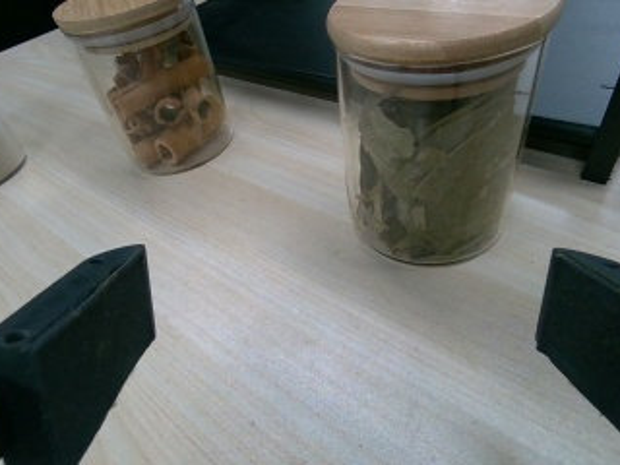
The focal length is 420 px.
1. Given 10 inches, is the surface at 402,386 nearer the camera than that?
Yes
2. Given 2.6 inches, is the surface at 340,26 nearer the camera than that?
No
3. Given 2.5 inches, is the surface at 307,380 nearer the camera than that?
No
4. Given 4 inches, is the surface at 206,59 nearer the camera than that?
No
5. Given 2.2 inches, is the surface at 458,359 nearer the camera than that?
No
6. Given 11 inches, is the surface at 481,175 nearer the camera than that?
Yes
